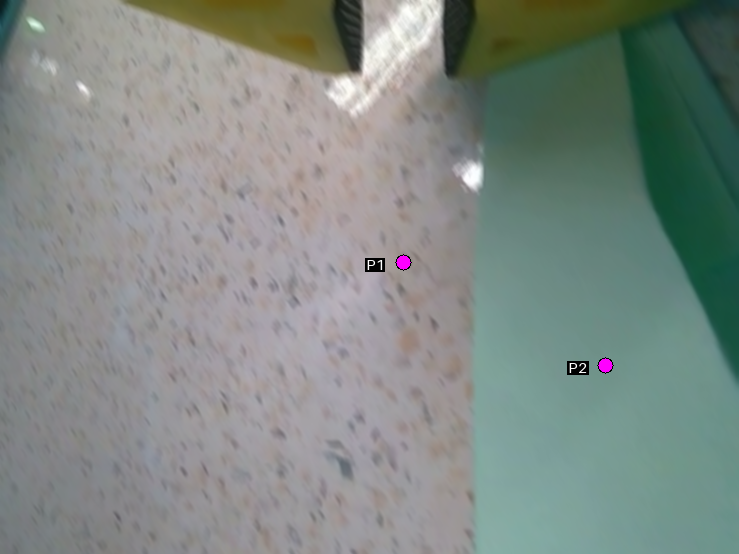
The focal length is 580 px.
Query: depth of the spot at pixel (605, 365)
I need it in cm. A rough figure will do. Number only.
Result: 7
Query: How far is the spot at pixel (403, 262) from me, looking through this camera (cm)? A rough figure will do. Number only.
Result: 10
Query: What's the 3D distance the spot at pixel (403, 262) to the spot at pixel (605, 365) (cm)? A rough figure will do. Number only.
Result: 4
